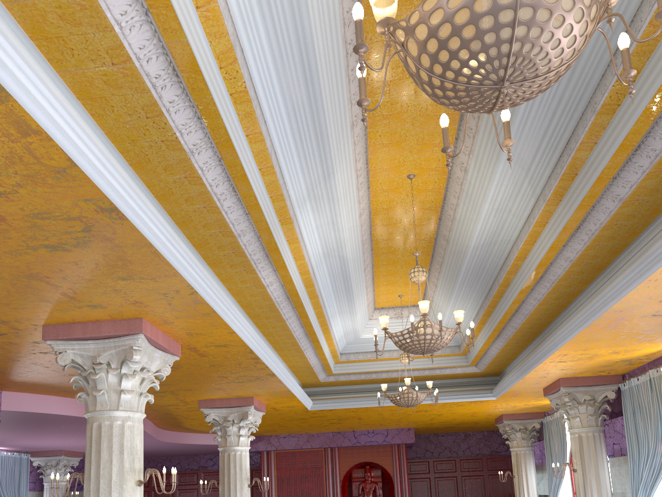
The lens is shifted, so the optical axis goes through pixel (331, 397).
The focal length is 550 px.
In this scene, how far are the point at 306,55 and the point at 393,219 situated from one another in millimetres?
3546

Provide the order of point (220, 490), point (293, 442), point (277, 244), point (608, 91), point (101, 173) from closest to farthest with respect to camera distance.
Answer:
point (101, 173) → point (608, 91) → point (277, 244) → point (220, 490) → point (293, 442)

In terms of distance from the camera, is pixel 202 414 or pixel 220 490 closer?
pixel 220 490

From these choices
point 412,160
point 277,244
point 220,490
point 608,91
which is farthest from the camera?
point 220,490

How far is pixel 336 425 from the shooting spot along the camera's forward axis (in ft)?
49.7

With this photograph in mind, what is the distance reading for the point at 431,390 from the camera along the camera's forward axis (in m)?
12.0

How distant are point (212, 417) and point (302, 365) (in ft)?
6.34

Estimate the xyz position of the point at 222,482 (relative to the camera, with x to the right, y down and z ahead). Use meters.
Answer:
(-2.01, 1.57, 10.27)

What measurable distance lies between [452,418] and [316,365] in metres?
5.58

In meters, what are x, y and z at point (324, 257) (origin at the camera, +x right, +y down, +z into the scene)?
(-0.09, -1.79, 7.09)

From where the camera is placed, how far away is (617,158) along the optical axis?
14.0 ft

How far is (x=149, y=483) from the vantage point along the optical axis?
63.4 ft

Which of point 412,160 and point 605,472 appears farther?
point 605,472

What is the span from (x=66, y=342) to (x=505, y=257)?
17.1 feet

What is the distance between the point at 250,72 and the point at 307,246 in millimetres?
2754

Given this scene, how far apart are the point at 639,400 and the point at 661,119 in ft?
19.9

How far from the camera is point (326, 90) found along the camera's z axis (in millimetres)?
4260

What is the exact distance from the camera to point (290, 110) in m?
4.36

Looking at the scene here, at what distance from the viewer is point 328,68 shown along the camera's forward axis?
410 centimetres

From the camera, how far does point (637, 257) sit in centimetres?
521

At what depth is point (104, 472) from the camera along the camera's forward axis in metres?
5.52

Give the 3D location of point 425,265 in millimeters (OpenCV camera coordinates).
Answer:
(1493, -2101, 8786)

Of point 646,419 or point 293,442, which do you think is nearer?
point 646,419
